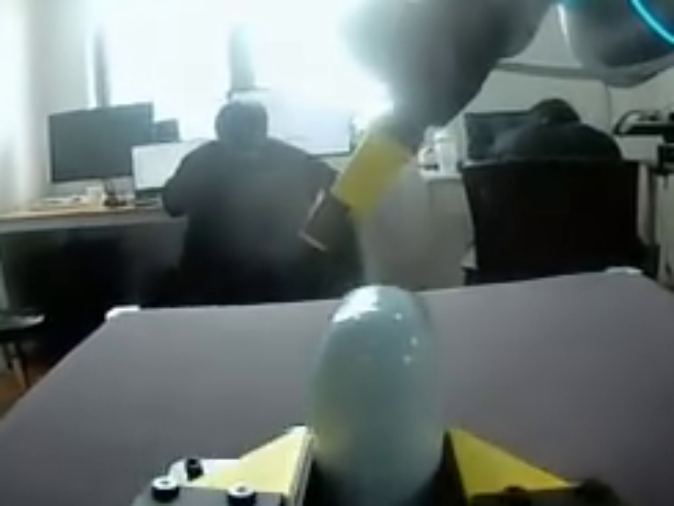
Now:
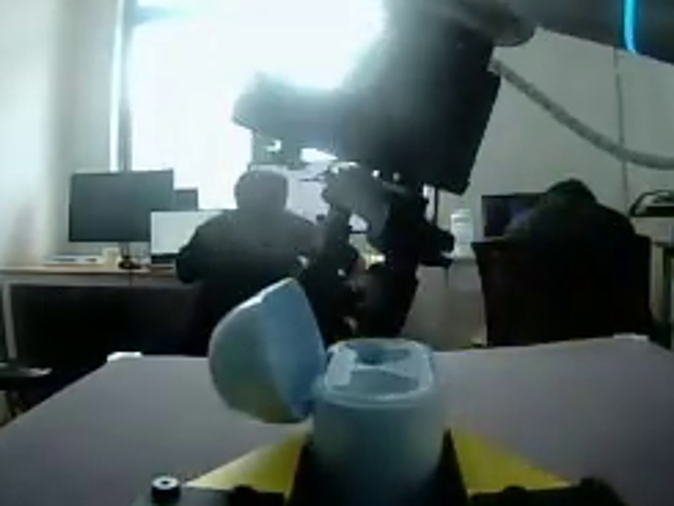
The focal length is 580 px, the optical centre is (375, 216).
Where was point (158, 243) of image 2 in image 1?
[141, 178]
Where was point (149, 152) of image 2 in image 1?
[126, 85]
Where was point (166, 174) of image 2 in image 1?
[145, 107]
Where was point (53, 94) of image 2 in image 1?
[27, 36]
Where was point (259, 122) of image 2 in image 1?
moved
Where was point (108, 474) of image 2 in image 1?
[127, 450]
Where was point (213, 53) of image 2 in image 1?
out of view
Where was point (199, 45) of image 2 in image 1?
out of view
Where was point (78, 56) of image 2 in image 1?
out of view
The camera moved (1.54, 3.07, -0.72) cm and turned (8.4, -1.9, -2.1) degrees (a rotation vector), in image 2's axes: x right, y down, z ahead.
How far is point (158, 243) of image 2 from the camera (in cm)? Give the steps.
Same point in image 1: (141, 178)
Lens distortion: too large to triangulate
Estimated depth ≈ 229.0 cm
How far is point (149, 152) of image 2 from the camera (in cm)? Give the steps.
Same point in image 1: (126, 85)
Lens distortion: too large to triangulate
Estimated depth ≈ 283.1 cm
